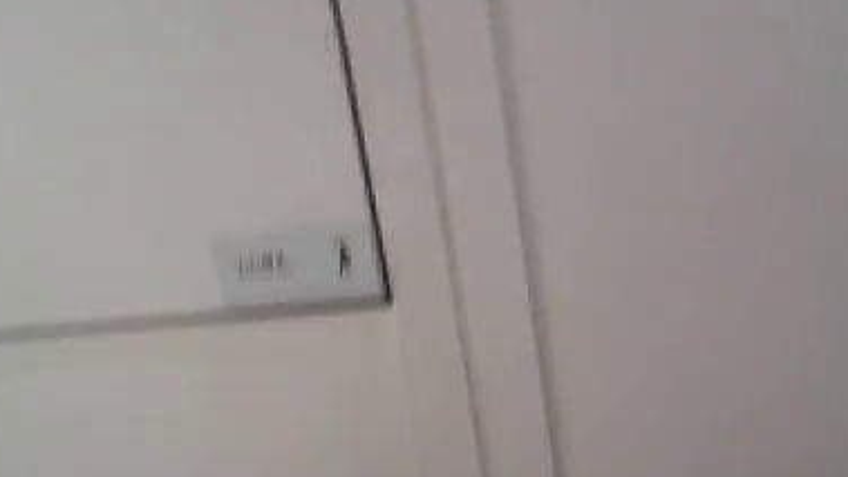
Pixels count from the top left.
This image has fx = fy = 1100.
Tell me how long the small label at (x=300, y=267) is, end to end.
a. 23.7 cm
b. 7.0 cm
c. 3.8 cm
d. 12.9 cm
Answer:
d
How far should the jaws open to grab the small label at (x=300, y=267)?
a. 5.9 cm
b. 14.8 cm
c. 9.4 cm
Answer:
a
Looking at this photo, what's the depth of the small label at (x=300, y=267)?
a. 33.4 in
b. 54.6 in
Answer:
a
